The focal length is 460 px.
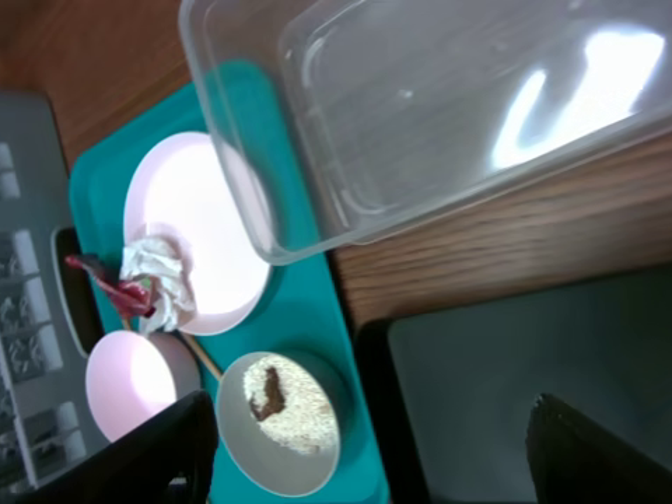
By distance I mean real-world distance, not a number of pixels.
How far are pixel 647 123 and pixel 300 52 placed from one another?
0.253 metres

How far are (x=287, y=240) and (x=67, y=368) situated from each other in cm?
30.3

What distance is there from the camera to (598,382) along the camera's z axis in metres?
0.280

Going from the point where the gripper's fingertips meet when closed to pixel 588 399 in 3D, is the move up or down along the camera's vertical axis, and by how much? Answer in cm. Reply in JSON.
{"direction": "down", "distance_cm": 6.2}

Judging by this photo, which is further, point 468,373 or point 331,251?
point 331,251

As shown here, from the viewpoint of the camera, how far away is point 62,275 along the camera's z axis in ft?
1.713

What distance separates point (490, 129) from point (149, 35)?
1.178ft

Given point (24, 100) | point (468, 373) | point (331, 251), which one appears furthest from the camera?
point (24, 100)

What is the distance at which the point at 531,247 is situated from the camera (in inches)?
11.71

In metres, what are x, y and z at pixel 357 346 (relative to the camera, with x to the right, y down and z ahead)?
(0.017, 0.070, 0.335)

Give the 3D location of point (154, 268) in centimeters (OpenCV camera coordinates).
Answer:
(-16.9, 1.5, 44.1)

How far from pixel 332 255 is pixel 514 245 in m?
0.146

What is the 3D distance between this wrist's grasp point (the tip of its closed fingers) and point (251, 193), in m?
0.216

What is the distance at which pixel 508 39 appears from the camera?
288mm

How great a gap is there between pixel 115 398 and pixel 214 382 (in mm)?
115

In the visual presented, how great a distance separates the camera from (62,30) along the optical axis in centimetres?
53.5

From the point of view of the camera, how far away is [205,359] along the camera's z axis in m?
0.454

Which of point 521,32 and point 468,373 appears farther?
point 468,373

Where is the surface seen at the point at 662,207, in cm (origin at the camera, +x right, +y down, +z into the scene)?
(19.6, -2.6, 25.6)

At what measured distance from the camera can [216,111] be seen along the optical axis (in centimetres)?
29.2

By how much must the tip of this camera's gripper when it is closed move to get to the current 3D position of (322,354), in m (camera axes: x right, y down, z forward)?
(-0.018, 0.053, 0.296)

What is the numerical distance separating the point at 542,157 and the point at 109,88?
1.471 feet

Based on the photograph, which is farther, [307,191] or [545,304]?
[307,191]

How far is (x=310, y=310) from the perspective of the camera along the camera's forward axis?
1.285ft

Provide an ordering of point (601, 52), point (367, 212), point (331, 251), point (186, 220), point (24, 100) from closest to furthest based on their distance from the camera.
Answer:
1. point (601, 52)
2. point (367, 212)
3. point (331, 251)
4. point (186, 220)
5. point (24, 100)

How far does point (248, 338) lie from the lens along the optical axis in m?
0.431

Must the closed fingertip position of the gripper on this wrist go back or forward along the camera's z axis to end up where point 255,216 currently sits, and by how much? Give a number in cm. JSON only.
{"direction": "forward", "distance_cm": 19.1}
